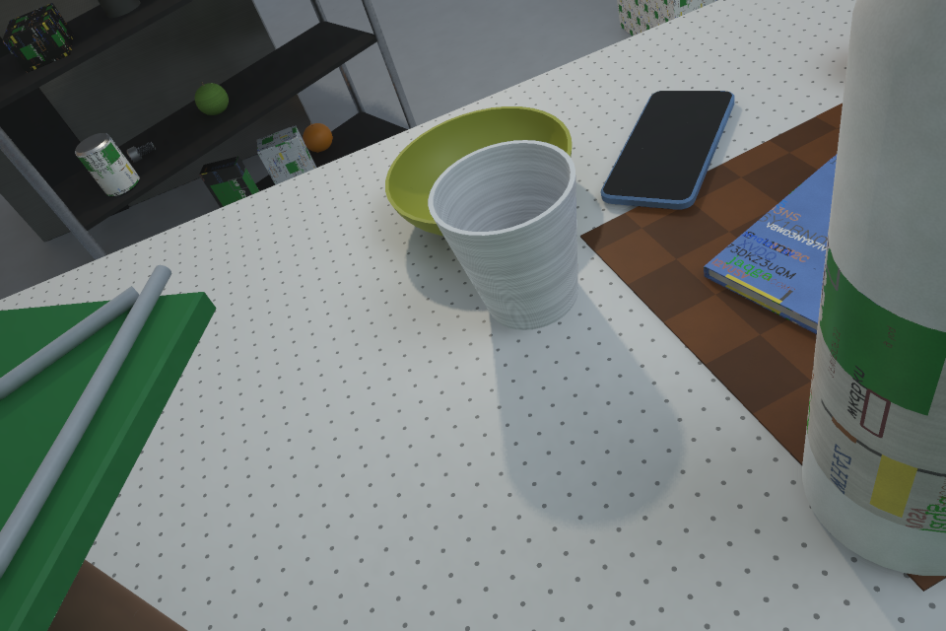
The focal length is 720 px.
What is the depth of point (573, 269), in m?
0.45
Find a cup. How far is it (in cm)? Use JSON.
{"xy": [521, 255], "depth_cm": 40.9}
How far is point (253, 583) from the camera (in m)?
0.39
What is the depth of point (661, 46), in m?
0.67
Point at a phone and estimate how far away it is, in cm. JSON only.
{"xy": [669, 150], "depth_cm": 54.3}
